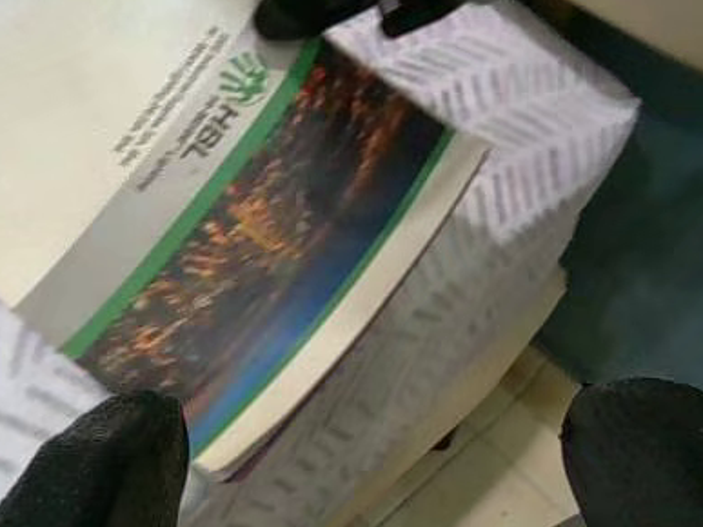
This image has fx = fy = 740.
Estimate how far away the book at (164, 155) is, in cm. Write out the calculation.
Physical size ~ 17.7 cm
Opposite edges: (27, 320), (261, 40)
Apparent size = sqrt((261 - 27)**2 + (320 - 40)**2) = 365 px
Depth = focal length * physical size / apparent size = 740 * 17.7 / 365 = 35.9 cm
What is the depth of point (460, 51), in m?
0.52
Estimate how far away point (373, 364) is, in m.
0.40
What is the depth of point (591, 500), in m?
0.10
